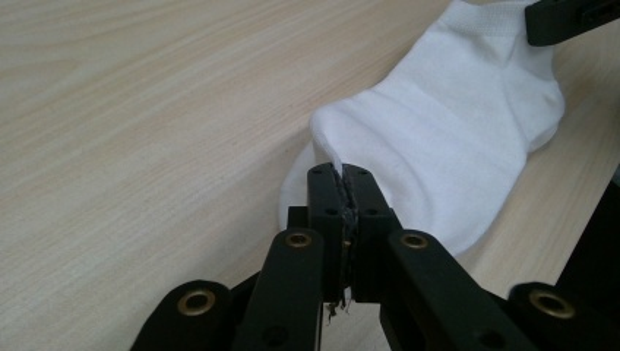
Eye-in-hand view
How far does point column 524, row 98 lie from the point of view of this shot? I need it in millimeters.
Maybe 174 millimeters.
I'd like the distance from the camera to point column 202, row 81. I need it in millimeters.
Somewhere near 170 millimeters.
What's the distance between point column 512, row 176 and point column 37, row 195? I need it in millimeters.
The distance is about 214 millimeters.
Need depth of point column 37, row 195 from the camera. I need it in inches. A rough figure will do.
Looks like 5 inches.
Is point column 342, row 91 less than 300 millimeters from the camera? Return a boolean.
true
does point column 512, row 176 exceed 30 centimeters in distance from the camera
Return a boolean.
false
